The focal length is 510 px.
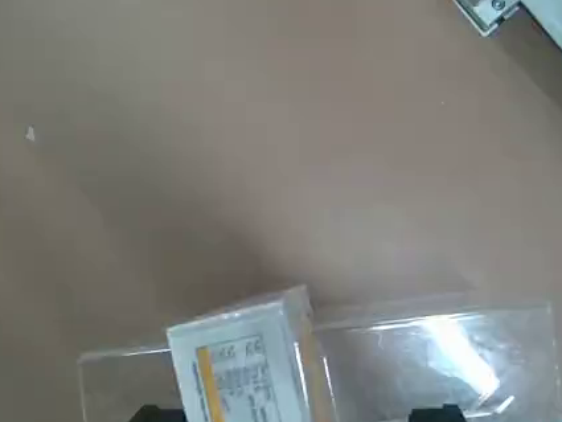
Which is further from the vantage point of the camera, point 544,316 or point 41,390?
point 41,390

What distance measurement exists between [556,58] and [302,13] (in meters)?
0.233

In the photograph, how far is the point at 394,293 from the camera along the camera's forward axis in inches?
17.51

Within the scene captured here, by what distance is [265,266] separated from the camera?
1.501ft

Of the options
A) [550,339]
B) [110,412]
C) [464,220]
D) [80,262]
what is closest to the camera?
[550,339]

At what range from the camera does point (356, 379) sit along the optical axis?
11.87 inches

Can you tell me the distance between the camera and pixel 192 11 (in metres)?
0.485

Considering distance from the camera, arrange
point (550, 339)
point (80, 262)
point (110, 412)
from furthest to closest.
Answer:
point (80, 262) → point (110, 412) → point (550, 339)

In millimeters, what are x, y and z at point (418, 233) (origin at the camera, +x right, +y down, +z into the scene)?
(123, 20, 448)

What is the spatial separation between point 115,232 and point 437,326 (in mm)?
302

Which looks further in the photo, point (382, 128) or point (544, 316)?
point (382, 128)

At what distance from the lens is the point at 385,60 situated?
0.464 meters

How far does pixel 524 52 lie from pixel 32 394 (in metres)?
0.539

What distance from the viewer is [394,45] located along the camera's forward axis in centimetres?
46.5

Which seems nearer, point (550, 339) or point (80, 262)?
point (550, 339)

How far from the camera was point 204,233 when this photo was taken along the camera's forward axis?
0.466 metres

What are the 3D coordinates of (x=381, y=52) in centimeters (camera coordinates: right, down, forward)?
(9.1, -14.2, 46.5)

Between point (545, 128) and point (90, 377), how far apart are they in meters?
0.416

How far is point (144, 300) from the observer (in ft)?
1.525

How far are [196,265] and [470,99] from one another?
28.7cm

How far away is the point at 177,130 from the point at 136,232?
0.098m

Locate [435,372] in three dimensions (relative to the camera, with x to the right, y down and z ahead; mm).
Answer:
(93, 97, 294)

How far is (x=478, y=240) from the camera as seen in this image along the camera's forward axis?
1.450 feet
